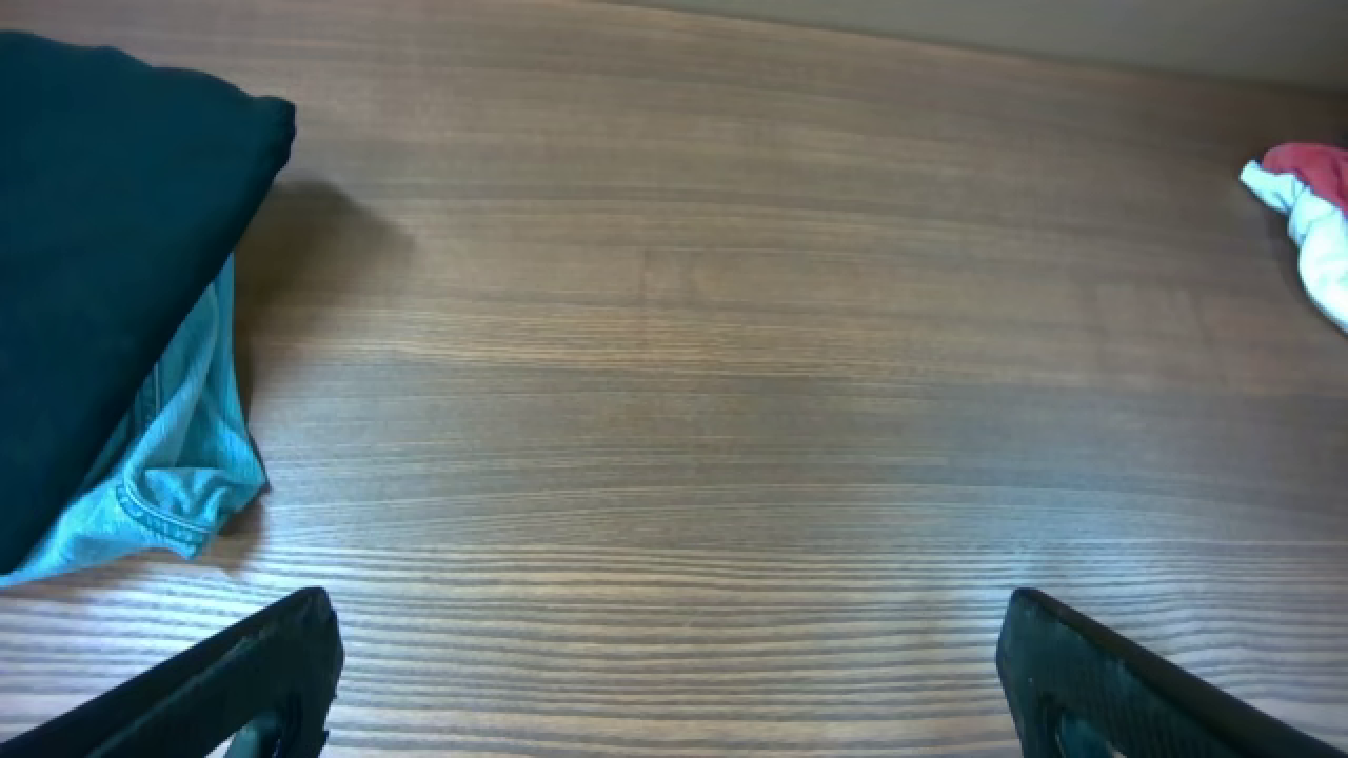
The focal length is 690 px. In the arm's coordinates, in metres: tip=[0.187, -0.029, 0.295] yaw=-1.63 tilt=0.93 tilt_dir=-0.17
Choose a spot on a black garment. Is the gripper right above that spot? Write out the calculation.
Black garment: at (142, 148)
Spot straight below the gripper: (579, 698)
Offset right in the picture ≈ -0.254 m
Offset up in the picture ≈ 0.255 m
Picture right, in the arm's axes = (cos(yaw), sin(yaw)) = (cos(-1.63), sin(-1.63)) = (-0.059, -0.998)
Picture up, in the arm's axes = (-sin(yaw), cos(yaw)) = (0.998, -0.059)
Move = offset right × picture right + offset up × picture up = -0.254 × (-0.059, -0.998) + 0.255 × (0.998, -0.059) = (0.269, 0.238) m
New position = tip + move = (0.187, -0.029) + (0.269, 0.238) = (0.456, 0.209) m
Distance to move = √(0.269² + 0.238²) = 0.359 m
Lined up (within 0.02 m)? 0.359 ≥ 0.02, so no
